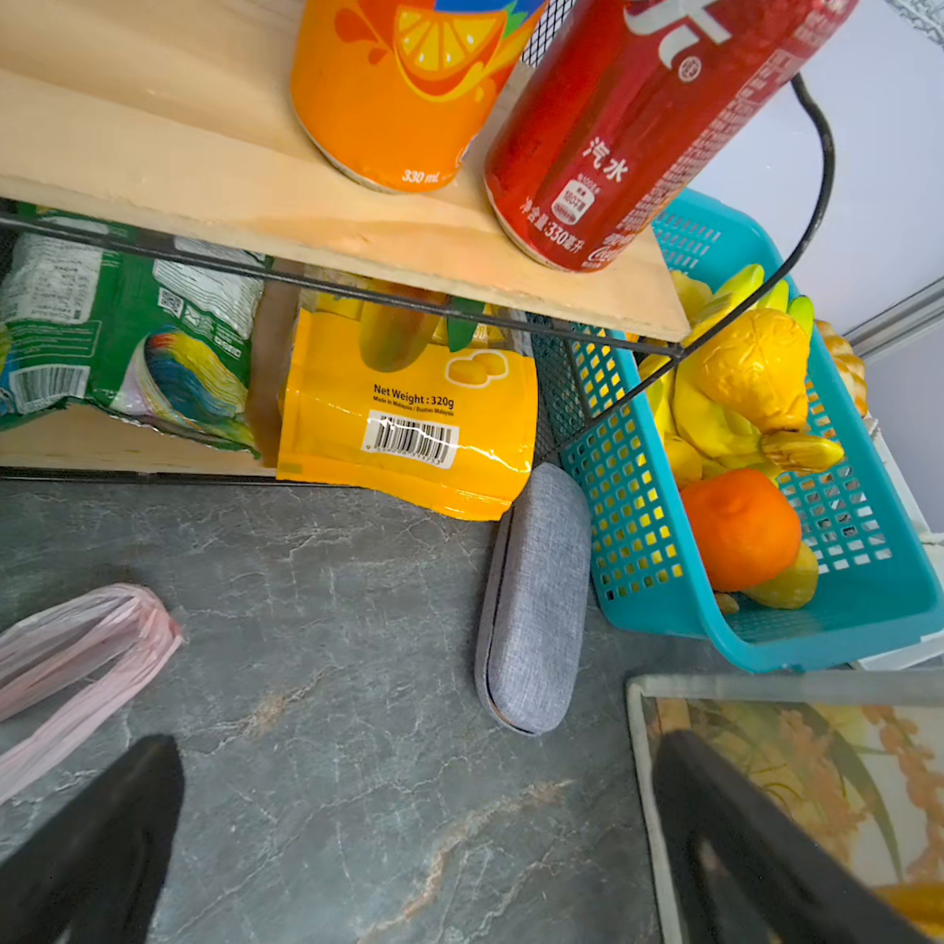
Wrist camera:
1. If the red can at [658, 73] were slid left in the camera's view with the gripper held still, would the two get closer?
yes
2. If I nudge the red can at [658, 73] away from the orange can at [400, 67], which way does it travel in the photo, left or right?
right
